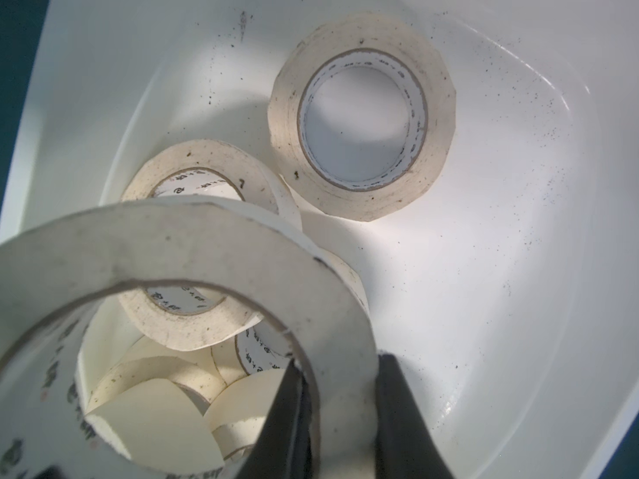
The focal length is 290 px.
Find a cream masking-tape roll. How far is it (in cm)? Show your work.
Position in the image: (373, 41)
Opposite edges: (286, 62), (440, 172)
Span in pixels = √((440 - 286)² + (172 - 62)²) = 189 px
Physical span ≈ 11.4 cm
Depth = focal length · physical span / span in pixels = 290 · 11.4 / 189 = 17.5 cm
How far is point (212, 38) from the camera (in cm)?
20.1
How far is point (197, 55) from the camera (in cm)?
20.2
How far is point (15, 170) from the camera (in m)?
0.130
